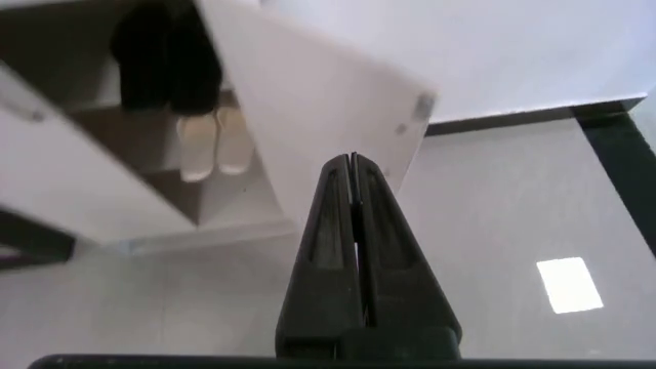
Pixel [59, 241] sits 99.7 centimetres from the camera.
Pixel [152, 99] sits 53.0 centimetres from the camera.
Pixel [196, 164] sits 71.1 centimetres from the camera.
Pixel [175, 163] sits 74.7 centimetres from the camera.
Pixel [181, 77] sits 54.0 centimetres from the camera.
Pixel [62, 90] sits 57.8 centimetres from the camera.
